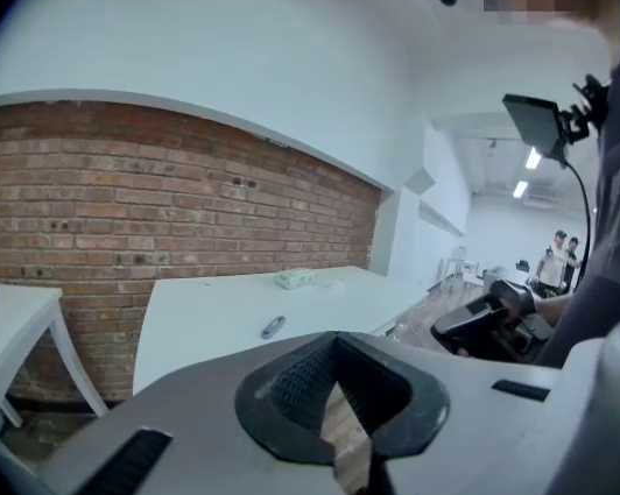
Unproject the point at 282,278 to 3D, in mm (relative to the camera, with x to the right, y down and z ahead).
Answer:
(-116, 131, 732)

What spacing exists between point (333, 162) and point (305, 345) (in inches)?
39.41

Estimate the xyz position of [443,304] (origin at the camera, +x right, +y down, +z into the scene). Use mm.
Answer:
(2305, 1015, 2481)

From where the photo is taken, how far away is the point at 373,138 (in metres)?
1.017

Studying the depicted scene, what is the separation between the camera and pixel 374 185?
1318 mm

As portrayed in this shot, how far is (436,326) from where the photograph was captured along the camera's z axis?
0.178 metres

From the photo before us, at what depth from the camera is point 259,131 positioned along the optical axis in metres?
0.665

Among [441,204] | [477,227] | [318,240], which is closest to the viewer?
[318,240]

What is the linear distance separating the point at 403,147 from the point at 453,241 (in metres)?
4.113

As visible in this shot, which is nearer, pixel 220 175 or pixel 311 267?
pixel 220 175

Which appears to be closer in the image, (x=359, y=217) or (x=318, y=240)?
(x=318, y=240)

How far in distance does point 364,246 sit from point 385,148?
773mm

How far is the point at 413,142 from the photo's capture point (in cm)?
113.4

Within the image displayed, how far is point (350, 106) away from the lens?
0.854m

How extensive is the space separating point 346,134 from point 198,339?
1.101 m

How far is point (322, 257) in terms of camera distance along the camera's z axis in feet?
3.705

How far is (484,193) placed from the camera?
3.655 m

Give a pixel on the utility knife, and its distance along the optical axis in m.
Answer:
(272, 327), 0.428 m
